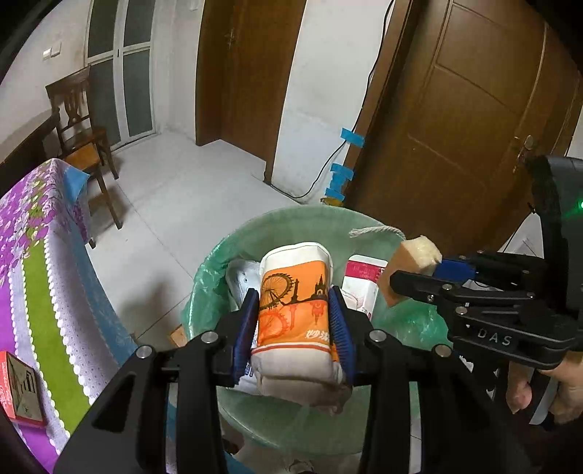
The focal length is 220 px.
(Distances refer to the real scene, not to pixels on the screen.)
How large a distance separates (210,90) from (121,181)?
960 millimetres

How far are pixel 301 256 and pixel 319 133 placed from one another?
1.054 m

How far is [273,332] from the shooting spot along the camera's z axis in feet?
0.309

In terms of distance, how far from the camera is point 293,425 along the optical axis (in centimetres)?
11.2

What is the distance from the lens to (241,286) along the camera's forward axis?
7.39 inches

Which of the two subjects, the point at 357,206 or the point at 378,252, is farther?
the point at 357,206

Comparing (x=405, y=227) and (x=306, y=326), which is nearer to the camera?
(x=306, y=326)

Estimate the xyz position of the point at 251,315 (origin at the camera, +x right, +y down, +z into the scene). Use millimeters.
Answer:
(-19, 34, 98)

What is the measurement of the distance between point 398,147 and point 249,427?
3.986 ft

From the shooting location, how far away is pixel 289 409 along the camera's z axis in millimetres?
121

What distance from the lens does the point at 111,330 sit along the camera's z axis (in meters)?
0.155

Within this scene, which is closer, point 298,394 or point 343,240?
point 298,394

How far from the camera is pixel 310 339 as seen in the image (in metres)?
0.088

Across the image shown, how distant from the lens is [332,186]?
112.5 cm

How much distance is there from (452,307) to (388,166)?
3.823 ft

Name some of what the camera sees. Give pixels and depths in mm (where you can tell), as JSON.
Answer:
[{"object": "orange-and-white packet", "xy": [293, 302], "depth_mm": 103}, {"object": "red box", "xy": [18, 390]}]

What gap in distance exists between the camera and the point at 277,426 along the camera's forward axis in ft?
0.354

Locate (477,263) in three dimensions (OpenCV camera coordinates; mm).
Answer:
(150, 18, 136)
